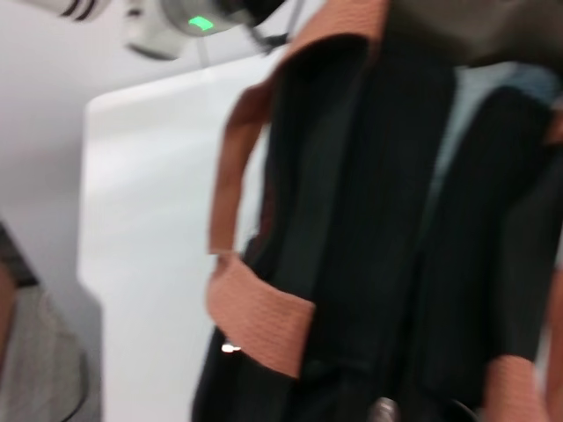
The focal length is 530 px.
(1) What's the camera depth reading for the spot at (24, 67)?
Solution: 80.6 centimeters or so.
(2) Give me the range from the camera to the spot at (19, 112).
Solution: Estimated at 84.3 centimeters.
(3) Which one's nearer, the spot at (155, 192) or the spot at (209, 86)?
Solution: The spot at (155, 192) is closer.
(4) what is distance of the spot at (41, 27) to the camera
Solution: It's about 77.9 centimeters away.
